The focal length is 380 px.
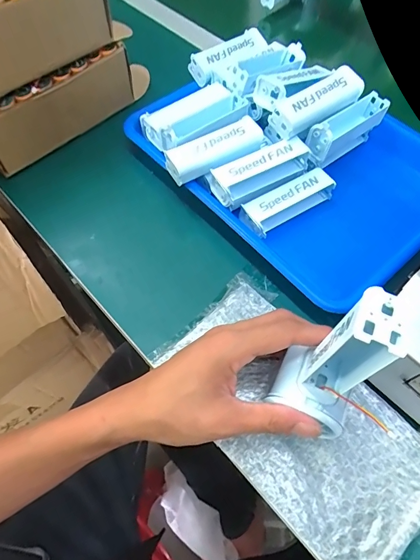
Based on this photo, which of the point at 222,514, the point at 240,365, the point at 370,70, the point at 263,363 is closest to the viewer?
the point at 240,365

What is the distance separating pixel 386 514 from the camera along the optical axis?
27.3 centimetres

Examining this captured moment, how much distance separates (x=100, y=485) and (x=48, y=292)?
0.28m

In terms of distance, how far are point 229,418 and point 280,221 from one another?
0.22 metres

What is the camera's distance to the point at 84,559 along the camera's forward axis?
0.41 metres

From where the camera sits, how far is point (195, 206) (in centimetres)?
43.7

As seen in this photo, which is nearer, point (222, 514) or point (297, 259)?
point (297, 259)

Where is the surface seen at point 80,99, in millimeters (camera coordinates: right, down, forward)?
(-147, -205, 426)

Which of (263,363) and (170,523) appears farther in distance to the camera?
(170,523)

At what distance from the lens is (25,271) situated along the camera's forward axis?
1.191ft

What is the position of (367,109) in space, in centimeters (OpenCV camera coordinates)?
(17.5, -18.9, 41.7)

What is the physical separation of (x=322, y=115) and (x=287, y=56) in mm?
119

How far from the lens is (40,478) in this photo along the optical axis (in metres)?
0.28

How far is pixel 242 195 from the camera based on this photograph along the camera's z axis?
1.241 feet

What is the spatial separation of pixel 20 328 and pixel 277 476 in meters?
0.27

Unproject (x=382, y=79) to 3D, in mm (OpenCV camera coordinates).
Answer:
(520, -604, 1132)

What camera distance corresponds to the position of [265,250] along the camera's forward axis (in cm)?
38.9

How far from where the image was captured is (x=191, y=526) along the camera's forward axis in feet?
2.32

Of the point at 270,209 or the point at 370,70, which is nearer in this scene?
the point at 270,209

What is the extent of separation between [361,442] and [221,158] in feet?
0.94

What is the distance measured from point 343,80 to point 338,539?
408 millimetres

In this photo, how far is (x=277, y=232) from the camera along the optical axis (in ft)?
1.29

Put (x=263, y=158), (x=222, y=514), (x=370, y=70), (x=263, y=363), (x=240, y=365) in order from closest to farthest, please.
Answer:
(x=240, y=365) < (x=263, y=363) < (x=263, y=158) < (x=222, y=514) < (x=370, y=70)
